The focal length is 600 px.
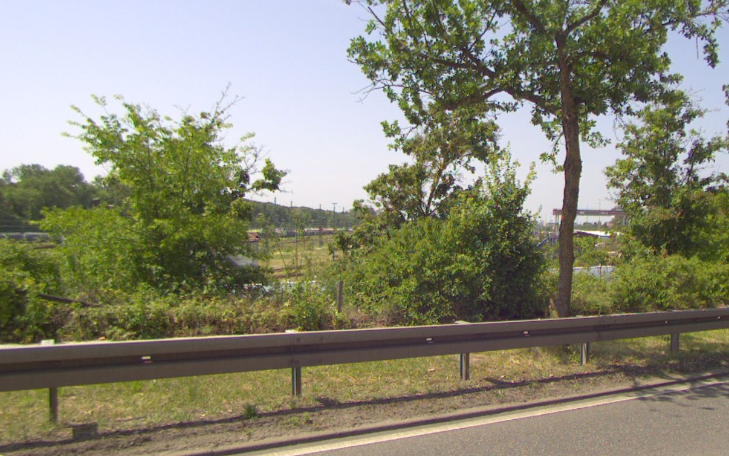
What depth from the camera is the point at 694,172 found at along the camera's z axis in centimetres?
1887

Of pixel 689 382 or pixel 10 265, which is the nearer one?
pixel 689 382

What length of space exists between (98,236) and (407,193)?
33.2 feet

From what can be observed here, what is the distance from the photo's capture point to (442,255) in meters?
11.4

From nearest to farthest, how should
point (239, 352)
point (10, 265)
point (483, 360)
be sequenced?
1. point (239, 352)
2. point (483, 360)
3. point (10, 265)

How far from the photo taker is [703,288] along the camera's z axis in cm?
1549

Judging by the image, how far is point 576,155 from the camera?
8032mm

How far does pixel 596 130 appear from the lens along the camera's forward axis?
33.6ft

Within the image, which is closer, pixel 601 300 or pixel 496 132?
pixel 601 300

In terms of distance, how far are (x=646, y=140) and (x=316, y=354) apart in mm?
16952

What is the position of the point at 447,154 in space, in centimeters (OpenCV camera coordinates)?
(268, -228, 1922)

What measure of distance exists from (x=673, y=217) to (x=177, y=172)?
16256 millimetres

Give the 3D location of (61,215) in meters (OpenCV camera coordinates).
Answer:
(-4.57, -0.17, 9.42)

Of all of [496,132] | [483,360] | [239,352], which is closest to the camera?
[239,352]

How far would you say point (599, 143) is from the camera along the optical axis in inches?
403

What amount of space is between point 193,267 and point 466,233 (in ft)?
17.2

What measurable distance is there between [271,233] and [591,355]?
5988mm

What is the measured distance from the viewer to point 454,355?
684 cm

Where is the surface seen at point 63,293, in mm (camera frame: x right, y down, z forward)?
(-4521, 960, 9317)

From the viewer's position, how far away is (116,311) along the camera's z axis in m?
8.39

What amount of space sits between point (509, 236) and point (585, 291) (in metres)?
2.83

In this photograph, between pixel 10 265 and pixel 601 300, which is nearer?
pixel 10 265

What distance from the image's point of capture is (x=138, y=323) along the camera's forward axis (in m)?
8.44
